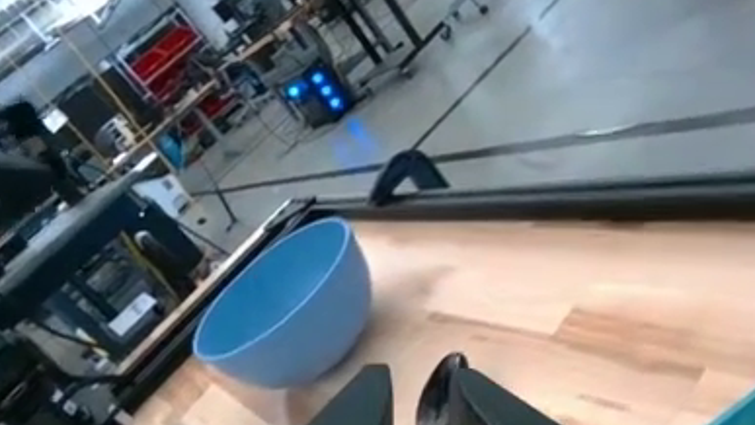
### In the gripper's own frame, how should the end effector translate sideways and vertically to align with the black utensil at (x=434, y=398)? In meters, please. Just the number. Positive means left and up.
(-0.029, -0.130)

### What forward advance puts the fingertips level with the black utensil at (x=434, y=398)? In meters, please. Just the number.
0.217

